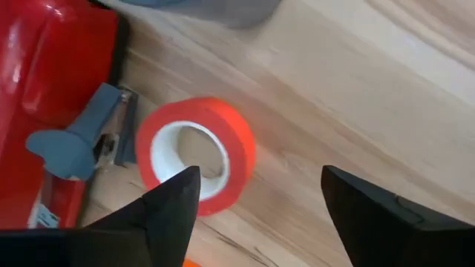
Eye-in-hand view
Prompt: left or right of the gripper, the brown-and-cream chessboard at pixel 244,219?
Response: I can't find the brown-and-cream chessboard in this picture.

Prompt: Check whether the camera can see a red tape roll.
Response: Yes

